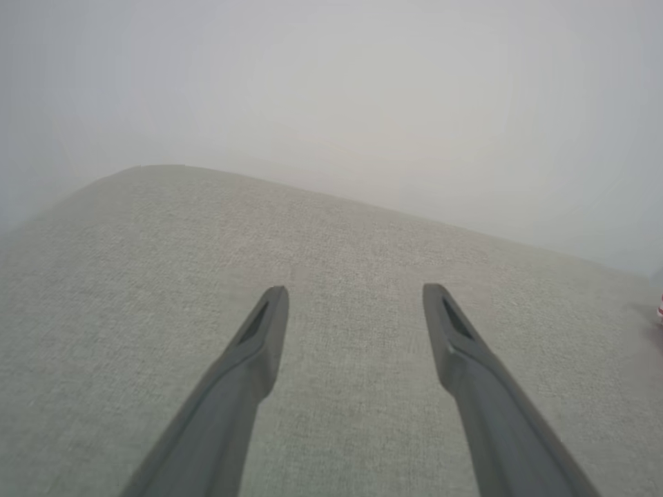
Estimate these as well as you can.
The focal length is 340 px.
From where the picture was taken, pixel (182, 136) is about 60.4 cm away.
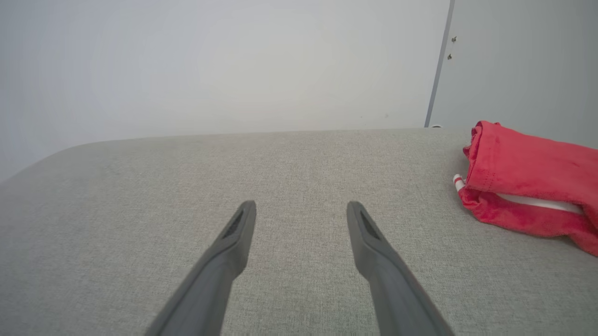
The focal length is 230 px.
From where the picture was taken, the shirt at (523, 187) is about 19.4 cm away.
